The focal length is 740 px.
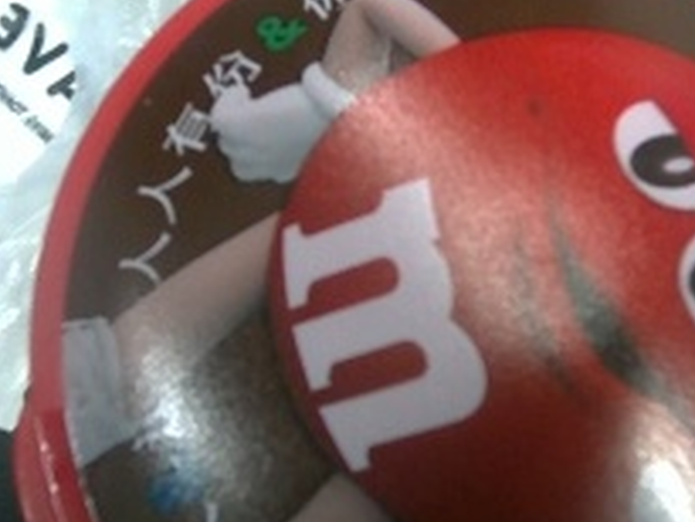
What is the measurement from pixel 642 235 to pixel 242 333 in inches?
1.45

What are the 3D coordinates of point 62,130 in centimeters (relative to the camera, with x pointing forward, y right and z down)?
(20.2, -7.6, -3.5)

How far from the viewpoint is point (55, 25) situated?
218 millimetres

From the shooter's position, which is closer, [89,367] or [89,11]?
[89,367]

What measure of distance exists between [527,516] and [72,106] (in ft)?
0.605

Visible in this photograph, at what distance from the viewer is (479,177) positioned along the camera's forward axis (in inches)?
2.65

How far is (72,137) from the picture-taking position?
0.197 m

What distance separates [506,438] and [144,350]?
31 mm

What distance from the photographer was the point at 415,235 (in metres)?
0.066

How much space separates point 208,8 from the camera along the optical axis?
73mm

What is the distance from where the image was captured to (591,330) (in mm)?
63

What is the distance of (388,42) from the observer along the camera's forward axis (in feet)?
0.238

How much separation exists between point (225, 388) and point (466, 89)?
0.117ft

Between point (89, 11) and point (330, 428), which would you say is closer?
point (330, 428)

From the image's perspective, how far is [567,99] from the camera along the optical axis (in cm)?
7.0

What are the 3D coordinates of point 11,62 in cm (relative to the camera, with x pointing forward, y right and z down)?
(21.5, -9.5, -5.7)

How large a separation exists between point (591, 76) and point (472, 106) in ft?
0.040

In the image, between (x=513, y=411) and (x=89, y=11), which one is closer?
(x=513, y=411)

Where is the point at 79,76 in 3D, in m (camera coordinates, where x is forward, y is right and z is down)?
(0.210, -0.074, -0.052)

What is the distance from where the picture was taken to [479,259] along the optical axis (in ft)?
0.213

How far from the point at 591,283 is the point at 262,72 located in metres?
0.037
